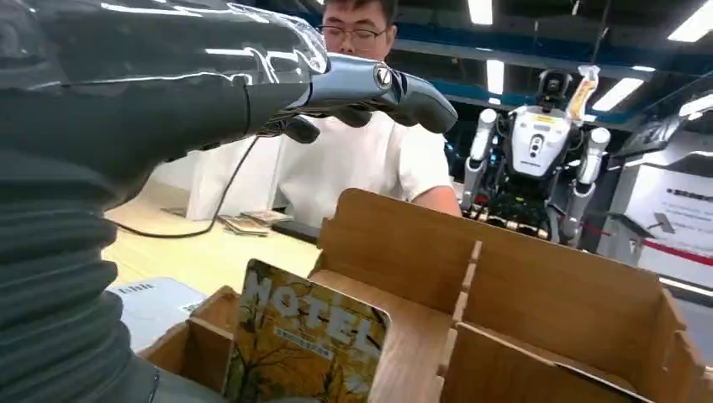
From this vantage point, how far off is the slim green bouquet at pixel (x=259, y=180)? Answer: I don't see the slim green bouquet anywhere in the frame.
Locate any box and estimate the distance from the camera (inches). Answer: (x=538, y=278), 8.6 inches
